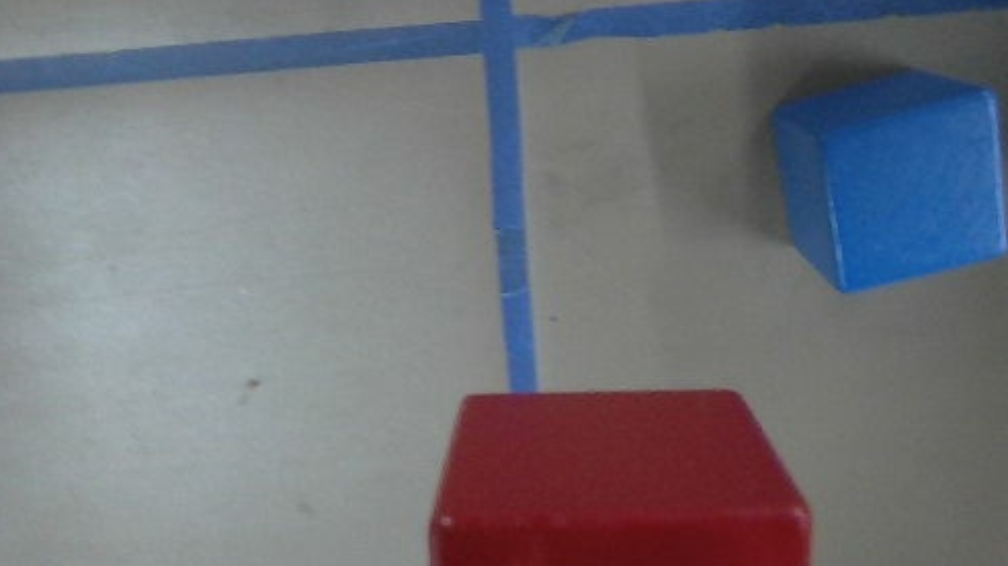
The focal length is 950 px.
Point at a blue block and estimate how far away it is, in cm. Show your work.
Position in the image: (890, 163)
Edge pixels: (787, 202), (1000, 153)
Apparent size = √((1000 - 787)² + (202 - 153)²) = 219 px
Real size ≈ 6.2 cm
Distance from the camera = focal length × real size / apparent size = 950 × 6.2 / 219 = 26.9 cm
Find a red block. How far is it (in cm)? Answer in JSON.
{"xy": [621, 536], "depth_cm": 12.1}
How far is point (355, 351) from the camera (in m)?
0.329
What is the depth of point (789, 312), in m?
0.330
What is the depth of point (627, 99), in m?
0.301
